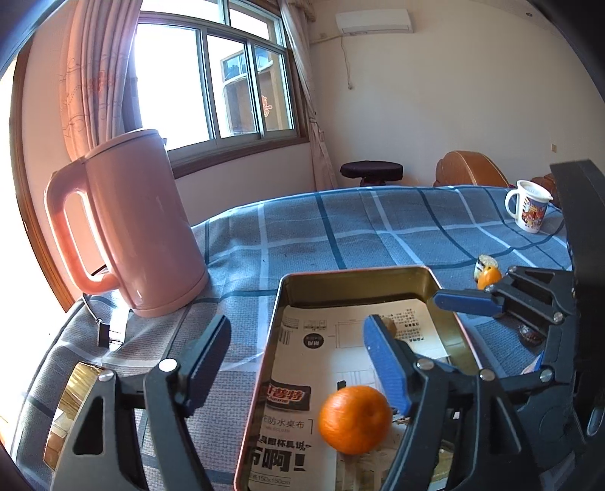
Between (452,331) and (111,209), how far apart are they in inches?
13.87

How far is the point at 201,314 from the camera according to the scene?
24.9cm

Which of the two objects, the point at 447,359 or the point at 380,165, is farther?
the point at 380,165

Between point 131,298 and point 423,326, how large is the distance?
0.343 m

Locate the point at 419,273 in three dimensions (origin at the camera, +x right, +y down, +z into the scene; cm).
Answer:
(12.3, 1.5, 20.7)

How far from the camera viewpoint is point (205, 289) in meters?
0.300

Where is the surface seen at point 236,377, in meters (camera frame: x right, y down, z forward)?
(-0.051, 0.102, 0.174)

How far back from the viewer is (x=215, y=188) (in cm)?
122.0

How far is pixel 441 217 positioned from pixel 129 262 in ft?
1.637

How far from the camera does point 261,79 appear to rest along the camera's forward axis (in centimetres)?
154.3

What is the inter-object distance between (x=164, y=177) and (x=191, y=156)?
1029 mm

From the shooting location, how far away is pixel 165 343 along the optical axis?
21.2cm

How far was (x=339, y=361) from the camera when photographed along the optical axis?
0.179 meters

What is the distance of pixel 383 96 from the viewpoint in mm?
1822

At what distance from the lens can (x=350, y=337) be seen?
0.657ft

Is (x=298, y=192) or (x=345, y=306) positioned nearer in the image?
(x=345, y=306)

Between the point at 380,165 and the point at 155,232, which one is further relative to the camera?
the point at 380,165

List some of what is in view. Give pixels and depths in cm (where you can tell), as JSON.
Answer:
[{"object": "printed paper", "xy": [302, 355], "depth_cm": 18.8}, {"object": "pink kettle", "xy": [132, 227], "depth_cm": 21.5}, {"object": "metal tray", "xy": [355, 273], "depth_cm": 21.6}, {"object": "blue checked tablecloth", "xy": [340, 230], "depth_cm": 35.5}, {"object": "orange", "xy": [354, 419], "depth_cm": 10.1}, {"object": "white printed mug", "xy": [529, 206]}]
